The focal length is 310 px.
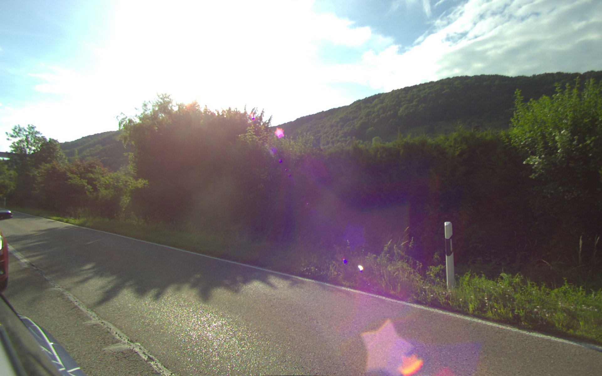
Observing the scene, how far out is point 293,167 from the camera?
13.1 meters

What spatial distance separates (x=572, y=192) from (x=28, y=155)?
67.5 metres

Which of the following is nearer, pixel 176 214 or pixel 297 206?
pixel 297 206

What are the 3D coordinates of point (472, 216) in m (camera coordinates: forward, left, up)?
(7.72, -4.34, -0.70)

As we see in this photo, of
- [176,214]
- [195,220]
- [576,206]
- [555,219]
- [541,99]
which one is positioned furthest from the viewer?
[176,214]

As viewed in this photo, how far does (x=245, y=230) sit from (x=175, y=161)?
575cm

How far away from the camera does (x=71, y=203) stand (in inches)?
1100

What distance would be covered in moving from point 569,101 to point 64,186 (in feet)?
102

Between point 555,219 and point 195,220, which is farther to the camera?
point 195,220

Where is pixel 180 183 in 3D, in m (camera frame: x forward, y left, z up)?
(15.75, 5.83, 0.19)

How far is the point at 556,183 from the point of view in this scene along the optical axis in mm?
6393

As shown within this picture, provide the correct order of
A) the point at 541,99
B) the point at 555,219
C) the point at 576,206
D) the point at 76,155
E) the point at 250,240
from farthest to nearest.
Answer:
1. the point at 76,155
2. the point at 250,240
3. the point at 541,99
4. the point at 555,219
5. the point at 576,206

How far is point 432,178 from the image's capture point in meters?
8.49

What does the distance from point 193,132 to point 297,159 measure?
22.7ft

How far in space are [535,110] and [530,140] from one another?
4.40ft

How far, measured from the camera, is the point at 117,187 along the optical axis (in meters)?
26.4

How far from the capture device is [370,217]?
1028 cm

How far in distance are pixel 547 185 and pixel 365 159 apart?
4682 millimetres

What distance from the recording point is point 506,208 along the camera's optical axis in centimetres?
767

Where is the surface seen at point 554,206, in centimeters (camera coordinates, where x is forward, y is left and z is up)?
(654, -539, -41)

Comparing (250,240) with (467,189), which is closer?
(467,189)

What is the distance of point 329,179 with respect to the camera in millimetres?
10919

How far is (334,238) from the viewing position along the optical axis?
10890mm
